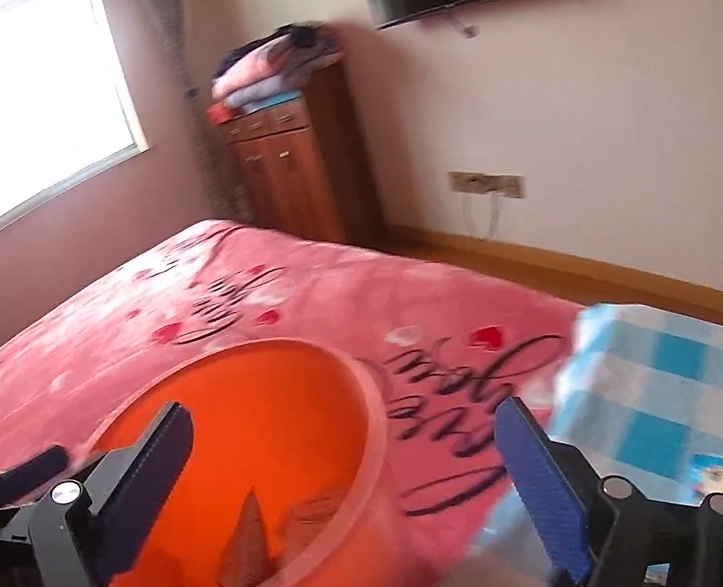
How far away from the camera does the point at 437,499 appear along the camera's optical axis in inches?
15.32

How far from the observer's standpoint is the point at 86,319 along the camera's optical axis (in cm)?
108.9

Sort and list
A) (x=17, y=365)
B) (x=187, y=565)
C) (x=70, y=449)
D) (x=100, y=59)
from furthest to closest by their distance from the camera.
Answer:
(x=100, y=59) → (x=17, y=365) → (x=70, y=449) → (x=187, y=565)

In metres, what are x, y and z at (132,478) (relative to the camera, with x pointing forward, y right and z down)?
(0.075, -0.051, 0.042)

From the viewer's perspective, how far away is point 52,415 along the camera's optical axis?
0.681 meters

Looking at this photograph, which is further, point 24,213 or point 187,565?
point 24,213

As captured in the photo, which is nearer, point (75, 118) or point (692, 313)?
point (692, 313)

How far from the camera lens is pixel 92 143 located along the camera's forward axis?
81.43 inches

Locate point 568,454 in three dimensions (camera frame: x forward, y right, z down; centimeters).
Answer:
(8.4, 4.9, 3.8)

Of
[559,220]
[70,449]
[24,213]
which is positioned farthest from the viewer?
[24,213]

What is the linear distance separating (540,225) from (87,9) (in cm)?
292.5

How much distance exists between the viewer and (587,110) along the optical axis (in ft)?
3.650

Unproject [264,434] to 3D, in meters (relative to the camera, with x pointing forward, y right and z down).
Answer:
(0.311, -0.077, 0.113)

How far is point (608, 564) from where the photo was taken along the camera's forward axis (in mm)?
49

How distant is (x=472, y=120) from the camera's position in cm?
147.4

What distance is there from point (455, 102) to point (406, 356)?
49.69 inches

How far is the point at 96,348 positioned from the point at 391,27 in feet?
5.223

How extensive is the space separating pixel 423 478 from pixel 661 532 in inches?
15.63

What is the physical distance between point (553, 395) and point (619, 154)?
42.24 inches

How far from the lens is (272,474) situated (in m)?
0.319

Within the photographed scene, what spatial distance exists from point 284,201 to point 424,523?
2.047m

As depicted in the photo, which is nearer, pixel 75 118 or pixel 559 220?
pixel 559 220

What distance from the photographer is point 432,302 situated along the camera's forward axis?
68.5 cm
